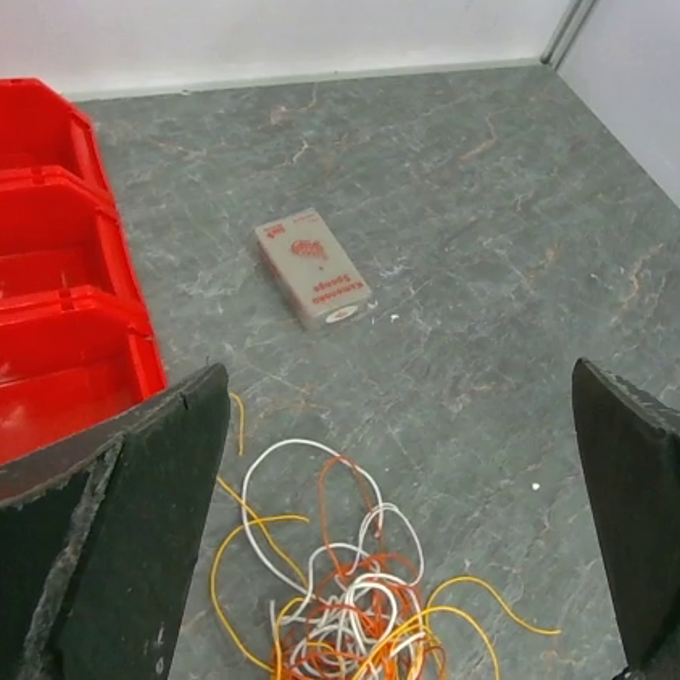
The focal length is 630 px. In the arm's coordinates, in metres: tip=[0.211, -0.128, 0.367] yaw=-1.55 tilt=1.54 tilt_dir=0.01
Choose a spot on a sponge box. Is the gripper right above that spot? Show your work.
Sponge box: pixel (318, 276)
Going straight down, the gripper lands at: (251, 642)
Gap right in the picture ~ 0.015 m
Gap up in the picture ~ 0.298 m
Picture right, in the arm's axes = (cos(yaw), sin(yaw)) = (cos(-1.55), sin(-1.55)) = (0.021, -1.000)
Picture up, in the arm's axes = (-sin(yaw), cos(yaw)) = (1.000, 0.021)
Move = gap right * picture right + gap up * picture up = 0.015 * (0.021, -1.000) + 0.298 * (1.000, 0.021) = (0.298, -0.009) m
New position = tip + move = (0.211, -0.128) + (0.298, -0.009) = (0.509, -0.137) m
Length of the move = sqrt(0.298**2 + (-0.009)**2) = 0.298 m
Lined up (within 0.02 m)? 0.298 >= 0.02, so no
